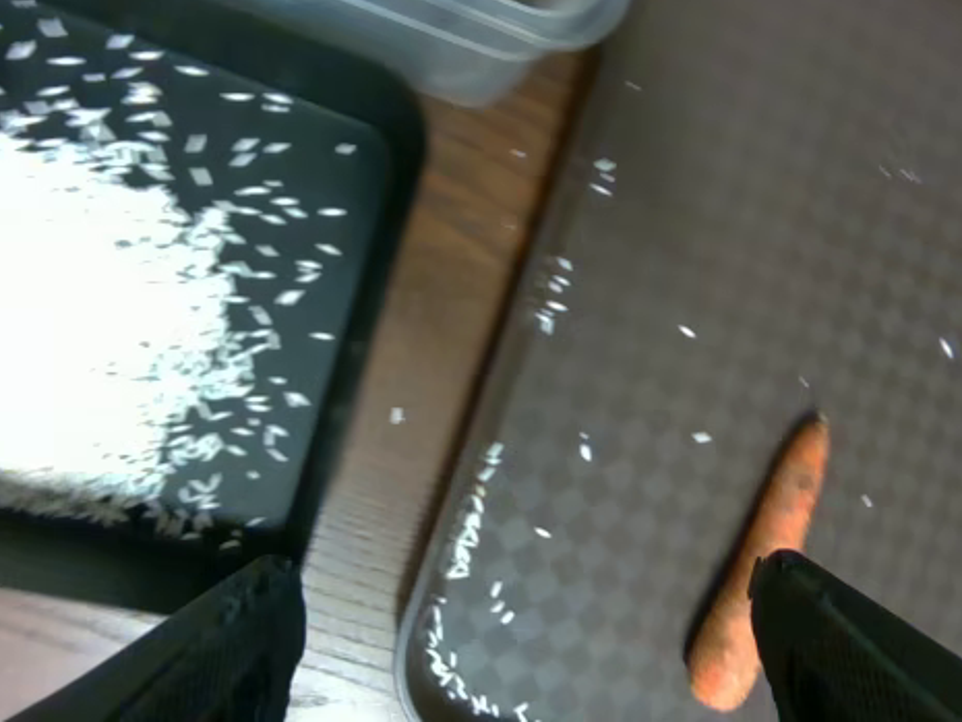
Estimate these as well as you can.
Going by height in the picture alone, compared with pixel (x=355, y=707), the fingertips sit higher.
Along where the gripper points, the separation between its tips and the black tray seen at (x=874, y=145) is 246 mm.
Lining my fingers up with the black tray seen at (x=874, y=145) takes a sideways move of 161 mm to the right.
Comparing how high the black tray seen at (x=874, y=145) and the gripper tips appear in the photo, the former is higher.
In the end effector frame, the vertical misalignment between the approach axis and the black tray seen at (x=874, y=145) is 22 mm up.
